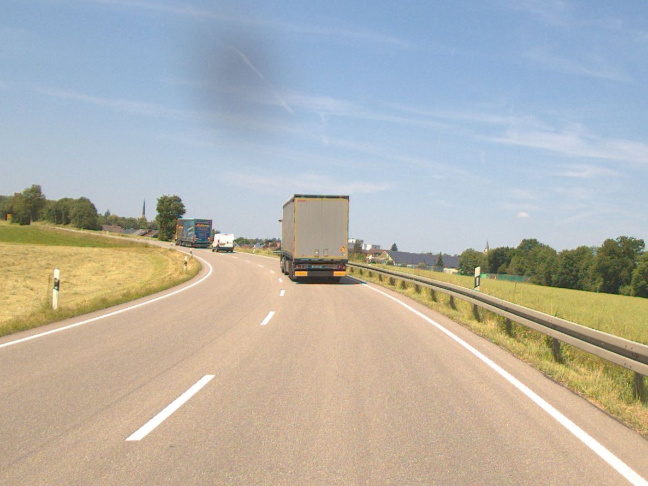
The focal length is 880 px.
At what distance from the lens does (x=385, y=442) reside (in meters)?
7.29

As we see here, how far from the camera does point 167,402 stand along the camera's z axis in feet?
30.3

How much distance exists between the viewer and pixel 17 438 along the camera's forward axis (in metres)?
7.51

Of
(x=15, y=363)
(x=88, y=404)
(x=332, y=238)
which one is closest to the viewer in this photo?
(x=88, y=404)

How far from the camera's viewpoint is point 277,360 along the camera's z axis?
12896mm

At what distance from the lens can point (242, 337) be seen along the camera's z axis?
16.3 m

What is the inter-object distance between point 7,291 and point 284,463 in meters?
38.4

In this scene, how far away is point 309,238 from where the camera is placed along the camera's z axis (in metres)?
40.3

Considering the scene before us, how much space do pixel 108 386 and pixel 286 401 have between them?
234cm

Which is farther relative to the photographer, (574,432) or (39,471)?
(574,432)

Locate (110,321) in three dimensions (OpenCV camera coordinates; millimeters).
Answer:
(-4639, 1648, 19691)

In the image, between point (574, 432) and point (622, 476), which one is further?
point (574, 432)

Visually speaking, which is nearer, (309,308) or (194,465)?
(194,465)

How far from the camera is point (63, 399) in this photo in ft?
31.1

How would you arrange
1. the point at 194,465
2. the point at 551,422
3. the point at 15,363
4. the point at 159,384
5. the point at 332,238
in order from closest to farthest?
the point at 194,465 → the point at 551,422 → the point at 159,384 → the point at 15,363 → the point at 332,238

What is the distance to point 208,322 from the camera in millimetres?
19373

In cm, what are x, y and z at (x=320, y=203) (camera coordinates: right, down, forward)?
(-13, -172, 4032)

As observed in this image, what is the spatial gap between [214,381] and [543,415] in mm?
4117

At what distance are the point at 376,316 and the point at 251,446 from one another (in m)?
14.7

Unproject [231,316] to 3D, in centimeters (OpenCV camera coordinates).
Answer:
(-218, 169, 2122)

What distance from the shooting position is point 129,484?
603cm

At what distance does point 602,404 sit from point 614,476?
3327 mm

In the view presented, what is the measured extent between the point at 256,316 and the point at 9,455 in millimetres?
14409
